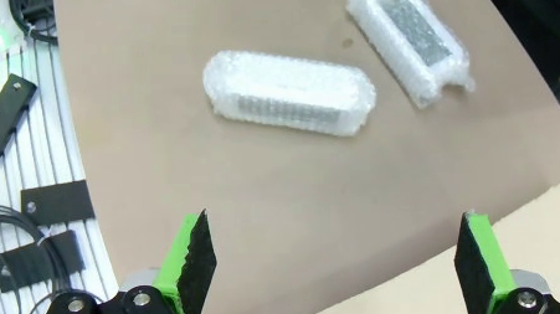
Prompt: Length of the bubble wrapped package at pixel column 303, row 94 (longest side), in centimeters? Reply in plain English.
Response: It comes to about 18.0 centimeters.

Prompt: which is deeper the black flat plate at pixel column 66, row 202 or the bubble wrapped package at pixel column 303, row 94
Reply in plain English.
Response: The black flat plate is further.

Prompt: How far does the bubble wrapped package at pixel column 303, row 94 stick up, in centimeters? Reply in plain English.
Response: Its top is 7.9 centimeters up.

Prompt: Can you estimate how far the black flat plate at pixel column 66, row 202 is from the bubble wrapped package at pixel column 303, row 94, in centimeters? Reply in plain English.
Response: approx 40.1 centimeters

